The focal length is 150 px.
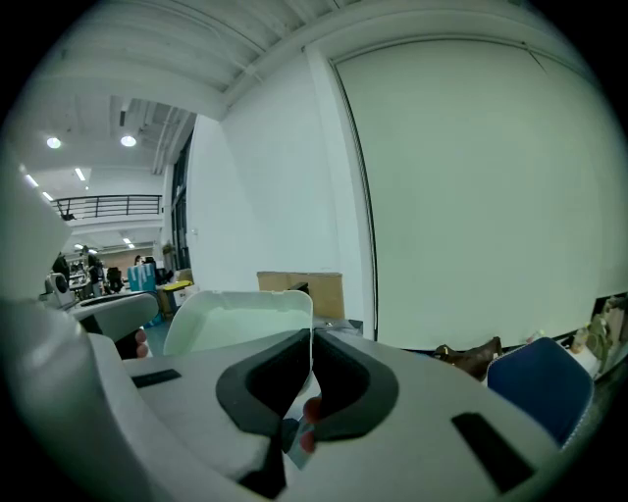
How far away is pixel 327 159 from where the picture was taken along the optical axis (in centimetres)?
65.8

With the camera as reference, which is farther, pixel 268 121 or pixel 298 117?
pixel 268 121

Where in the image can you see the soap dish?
(240, 320)

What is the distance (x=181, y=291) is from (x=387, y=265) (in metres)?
2.43

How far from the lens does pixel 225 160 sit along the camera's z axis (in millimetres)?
1149

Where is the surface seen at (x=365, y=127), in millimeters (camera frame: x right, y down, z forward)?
(308, -740, 700)

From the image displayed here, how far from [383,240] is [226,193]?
1.30 meters

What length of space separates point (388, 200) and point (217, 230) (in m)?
1.44

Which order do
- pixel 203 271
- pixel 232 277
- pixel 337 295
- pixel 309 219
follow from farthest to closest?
1. pixel 203 271
2. pixel 232 277
3. pixel 309 219
4. pixel 337 295

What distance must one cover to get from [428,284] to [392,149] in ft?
2.40

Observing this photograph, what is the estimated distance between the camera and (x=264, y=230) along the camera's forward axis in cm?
91.5

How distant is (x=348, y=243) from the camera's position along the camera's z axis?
0.61 m

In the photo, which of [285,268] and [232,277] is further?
[232,277]

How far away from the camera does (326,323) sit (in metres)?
0.63

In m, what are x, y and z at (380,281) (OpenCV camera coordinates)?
(0.355, 0.159, 0.743)

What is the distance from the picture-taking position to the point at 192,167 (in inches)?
67.75

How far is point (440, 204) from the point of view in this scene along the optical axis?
566 millimetres

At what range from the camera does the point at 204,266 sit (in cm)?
154.3
